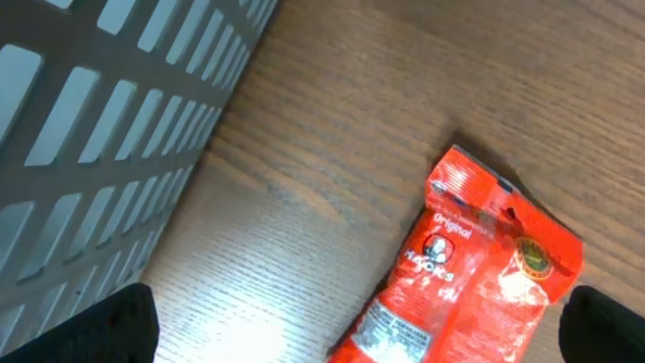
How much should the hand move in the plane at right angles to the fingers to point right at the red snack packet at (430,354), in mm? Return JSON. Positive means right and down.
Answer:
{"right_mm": 45, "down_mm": 168}
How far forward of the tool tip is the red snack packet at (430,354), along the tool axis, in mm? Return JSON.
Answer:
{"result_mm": 132}
